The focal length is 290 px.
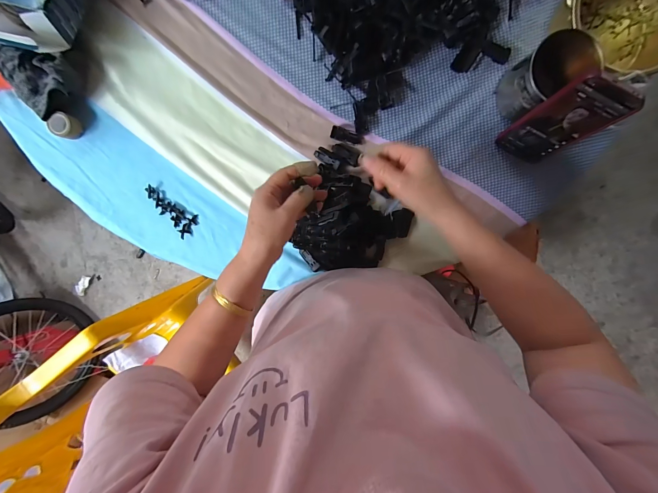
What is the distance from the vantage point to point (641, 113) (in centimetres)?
127.9

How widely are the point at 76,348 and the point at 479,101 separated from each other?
1087 mm

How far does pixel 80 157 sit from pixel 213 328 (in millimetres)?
423

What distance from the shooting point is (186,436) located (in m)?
0.188

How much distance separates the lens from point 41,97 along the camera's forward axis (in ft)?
1.466

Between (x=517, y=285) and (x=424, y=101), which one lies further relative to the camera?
(x=424, y=101)

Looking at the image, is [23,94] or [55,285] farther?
[55,285]

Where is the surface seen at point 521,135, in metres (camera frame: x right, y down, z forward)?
(0.289, -0.167, 0.443)

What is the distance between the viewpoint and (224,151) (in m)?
0.479

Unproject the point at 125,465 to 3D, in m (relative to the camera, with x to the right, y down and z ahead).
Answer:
(-0.120, 0.129, 0.174)

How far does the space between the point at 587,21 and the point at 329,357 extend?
0.625m

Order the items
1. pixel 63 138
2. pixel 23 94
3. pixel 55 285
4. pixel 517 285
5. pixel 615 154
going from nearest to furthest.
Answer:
pixel 517 285
pixel 23 94
pixel 63 138
pixel 615 154
pixel 55 285

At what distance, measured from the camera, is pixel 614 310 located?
1.354 metres

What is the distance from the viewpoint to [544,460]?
169 millimetres

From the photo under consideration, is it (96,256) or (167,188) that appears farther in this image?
(96,256)

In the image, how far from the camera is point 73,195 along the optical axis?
502 mm

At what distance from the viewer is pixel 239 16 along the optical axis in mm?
463

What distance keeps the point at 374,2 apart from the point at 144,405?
0.541m

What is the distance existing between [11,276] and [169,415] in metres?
1.898

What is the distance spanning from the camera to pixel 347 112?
1.551 feet

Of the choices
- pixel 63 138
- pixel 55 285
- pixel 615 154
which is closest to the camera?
pixel 63 138

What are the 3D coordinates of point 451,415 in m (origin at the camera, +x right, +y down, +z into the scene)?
(0.076, 0.105, 0.183)

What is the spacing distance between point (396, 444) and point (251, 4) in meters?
0.595
